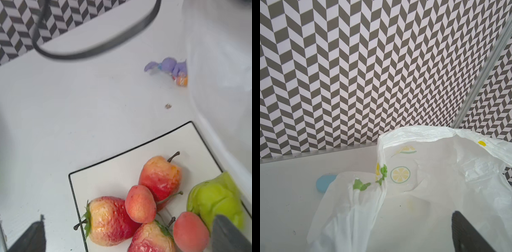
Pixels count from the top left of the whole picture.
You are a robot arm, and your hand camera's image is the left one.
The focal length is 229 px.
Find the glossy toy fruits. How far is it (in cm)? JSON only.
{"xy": [107, 219], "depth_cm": 27.6}
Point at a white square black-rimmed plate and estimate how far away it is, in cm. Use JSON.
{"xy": [100, 183], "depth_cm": 35.2}
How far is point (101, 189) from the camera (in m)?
0.347
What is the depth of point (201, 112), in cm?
39.8
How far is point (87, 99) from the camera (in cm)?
44.6
